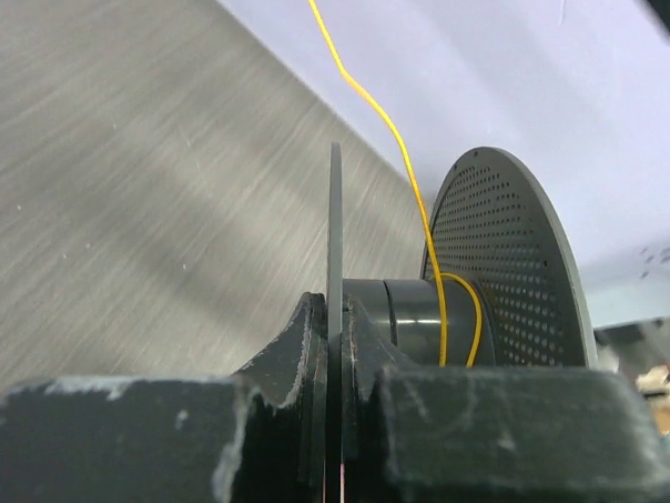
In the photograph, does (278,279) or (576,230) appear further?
(576,230)

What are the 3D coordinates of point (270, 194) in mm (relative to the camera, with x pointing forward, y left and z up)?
(562, 83, 73)

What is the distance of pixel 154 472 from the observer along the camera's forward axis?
0.030m

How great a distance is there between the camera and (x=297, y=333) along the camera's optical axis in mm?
103

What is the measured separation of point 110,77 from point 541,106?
57.4 centimetres

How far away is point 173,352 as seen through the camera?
16.55 inches

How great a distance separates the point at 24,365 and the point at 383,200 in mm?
500

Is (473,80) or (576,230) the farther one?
(576,230)

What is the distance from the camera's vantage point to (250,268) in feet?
1.653

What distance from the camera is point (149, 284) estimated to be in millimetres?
431

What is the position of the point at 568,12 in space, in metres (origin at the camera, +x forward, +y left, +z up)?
(0.537, -0.295, 0.301)

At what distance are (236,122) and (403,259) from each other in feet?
1.014

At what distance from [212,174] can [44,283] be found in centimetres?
21.4

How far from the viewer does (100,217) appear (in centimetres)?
42.7

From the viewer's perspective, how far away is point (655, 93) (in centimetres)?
56.5

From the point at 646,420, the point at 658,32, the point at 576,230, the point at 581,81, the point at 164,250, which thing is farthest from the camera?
the point at 576,230

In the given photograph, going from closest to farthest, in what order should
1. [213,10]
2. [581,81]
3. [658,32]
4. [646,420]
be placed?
[646,420]
[658,32]
[581,81]
[213,10]

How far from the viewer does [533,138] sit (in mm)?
666

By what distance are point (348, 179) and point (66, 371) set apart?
1.438ft

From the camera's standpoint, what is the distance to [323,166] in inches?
25.14

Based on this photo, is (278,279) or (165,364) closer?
(165,364)

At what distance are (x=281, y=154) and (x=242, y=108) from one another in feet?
0.264

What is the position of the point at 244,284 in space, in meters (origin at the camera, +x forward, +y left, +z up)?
(0.492, 0.101, -0.037)
